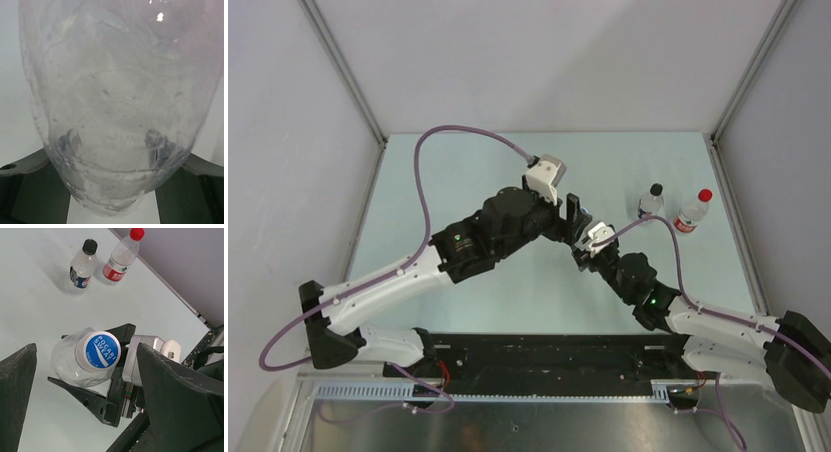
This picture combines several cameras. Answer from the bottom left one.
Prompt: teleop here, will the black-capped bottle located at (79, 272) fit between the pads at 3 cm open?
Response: no

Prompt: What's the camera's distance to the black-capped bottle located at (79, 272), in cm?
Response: Maybe 48.6 cm.

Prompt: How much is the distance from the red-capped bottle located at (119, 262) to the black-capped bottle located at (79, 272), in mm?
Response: They're about 115 mm apart.

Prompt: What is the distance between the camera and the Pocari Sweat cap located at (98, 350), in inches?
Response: Its depth is about 6.5 in.

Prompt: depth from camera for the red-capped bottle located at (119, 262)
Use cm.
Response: That's 53.2 cm.

